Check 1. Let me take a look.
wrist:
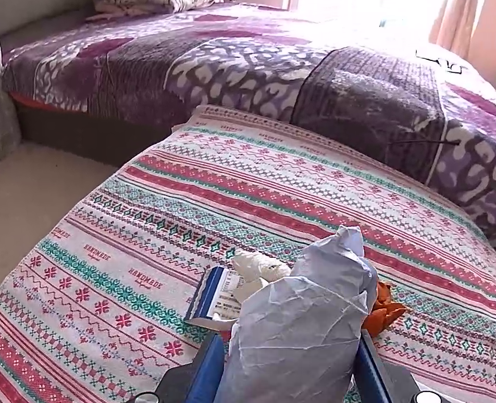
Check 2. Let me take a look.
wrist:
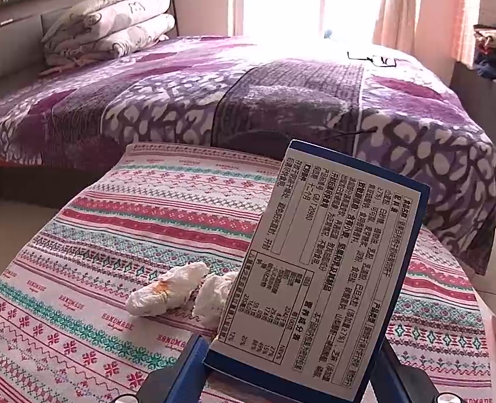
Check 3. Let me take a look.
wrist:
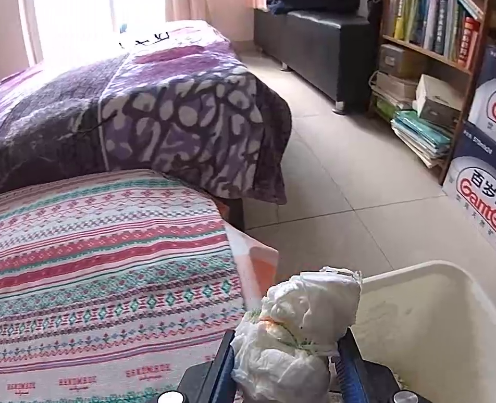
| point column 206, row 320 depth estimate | 26.1 cm |
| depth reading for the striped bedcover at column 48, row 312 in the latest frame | 27.7 cm |
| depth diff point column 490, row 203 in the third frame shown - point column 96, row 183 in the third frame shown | 18.1 cm |
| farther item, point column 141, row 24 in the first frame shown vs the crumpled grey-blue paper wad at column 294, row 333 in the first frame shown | point column 141, row 24 in the first frame shown |
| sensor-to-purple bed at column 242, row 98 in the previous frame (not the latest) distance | 59.2 cm |
